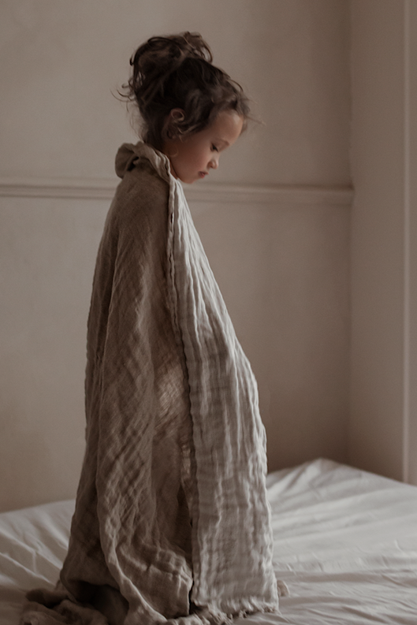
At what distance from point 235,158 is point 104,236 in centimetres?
128

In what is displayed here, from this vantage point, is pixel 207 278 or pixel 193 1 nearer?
pixel 207 278

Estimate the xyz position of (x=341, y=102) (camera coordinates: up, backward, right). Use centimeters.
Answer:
(79, -296, 50)

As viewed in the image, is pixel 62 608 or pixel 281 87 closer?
pixel 62 608

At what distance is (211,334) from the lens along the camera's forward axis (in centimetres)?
145

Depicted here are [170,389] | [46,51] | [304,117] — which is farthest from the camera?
[304,117]

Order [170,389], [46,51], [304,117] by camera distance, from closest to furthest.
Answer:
[170,389] → [46,51] → [304,117]

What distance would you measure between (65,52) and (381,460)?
176 cm

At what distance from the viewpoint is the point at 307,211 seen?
2924 mm

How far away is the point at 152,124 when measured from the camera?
5.06 feet

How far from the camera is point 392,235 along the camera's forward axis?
278 cm

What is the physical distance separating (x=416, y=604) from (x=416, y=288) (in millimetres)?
1295

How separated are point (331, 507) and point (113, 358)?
112 centimetres

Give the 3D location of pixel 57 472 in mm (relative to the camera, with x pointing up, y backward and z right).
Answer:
(-508, -2554, -479)

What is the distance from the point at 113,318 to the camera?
4.66 ft

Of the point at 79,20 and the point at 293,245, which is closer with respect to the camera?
the point at 79,20

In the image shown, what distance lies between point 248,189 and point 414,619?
163cm

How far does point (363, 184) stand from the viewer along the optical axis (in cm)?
293

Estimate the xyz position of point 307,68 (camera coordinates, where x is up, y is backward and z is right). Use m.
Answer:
(0.89, -2.88, 0.36)

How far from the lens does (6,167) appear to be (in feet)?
7.84

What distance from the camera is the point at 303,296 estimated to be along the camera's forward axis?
295 centimetres

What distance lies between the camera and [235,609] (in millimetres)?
1476

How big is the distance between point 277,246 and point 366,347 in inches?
19.8
